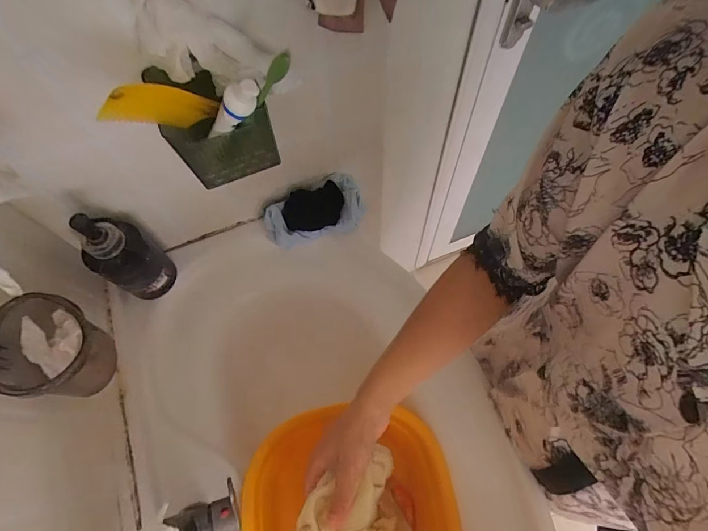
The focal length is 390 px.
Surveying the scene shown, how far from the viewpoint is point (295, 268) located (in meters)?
0.677

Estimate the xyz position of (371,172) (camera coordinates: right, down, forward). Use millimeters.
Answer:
(40, -213, 888)

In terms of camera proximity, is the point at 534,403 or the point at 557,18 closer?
the point at 534,403

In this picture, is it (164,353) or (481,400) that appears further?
(164,353)

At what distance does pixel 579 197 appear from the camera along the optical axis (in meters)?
0.260

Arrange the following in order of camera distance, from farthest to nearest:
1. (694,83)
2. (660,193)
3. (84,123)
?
(84,123)
(660,193)
(694,83)

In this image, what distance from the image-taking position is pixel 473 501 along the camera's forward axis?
1.694 feet

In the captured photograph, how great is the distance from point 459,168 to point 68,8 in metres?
0.898

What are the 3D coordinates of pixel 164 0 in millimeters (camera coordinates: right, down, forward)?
(-185, -258, 377)

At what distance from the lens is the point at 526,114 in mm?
939

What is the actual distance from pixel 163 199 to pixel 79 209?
0.345ft

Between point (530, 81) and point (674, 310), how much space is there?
78.5 cm

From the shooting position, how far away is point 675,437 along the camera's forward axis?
9.58 inches

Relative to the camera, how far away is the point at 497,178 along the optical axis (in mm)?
1195

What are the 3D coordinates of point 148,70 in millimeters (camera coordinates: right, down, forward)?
(-219, -208, 412)

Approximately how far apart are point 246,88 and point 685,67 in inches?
12.67

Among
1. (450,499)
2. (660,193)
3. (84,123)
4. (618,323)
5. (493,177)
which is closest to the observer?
(660,193)

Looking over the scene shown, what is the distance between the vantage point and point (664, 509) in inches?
11.08

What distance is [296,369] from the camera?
753mm

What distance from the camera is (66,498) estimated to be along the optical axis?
1.222 feet

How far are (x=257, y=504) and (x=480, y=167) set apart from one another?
3.213ft

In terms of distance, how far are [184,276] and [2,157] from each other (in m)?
0.282

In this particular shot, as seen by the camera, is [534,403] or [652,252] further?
[534,403]
